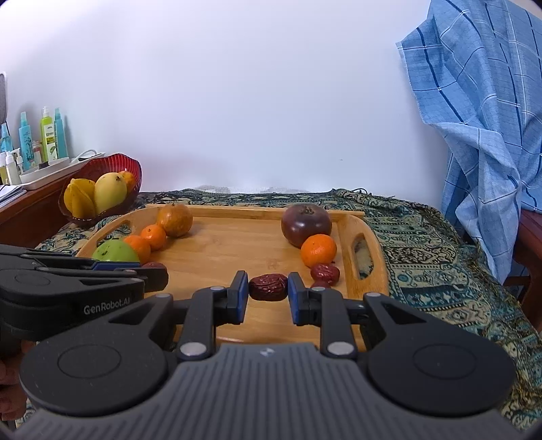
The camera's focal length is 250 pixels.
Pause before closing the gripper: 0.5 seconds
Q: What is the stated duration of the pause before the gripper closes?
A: The stated duration of the pause is 0.5 seconds.
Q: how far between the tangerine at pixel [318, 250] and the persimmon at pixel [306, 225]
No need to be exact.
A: 4 cm.
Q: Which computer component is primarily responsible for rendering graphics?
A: The graphics processing unit (GPU)
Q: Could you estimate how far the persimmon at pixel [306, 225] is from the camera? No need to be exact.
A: 30 cm.
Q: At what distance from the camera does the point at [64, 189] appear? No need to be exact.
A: 46 cm.
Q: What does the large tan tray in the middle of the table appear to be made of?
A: The tray appears to be made of wood.
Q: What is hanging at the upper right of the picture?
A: A blue checked cloth
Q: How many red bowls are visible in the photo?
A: One
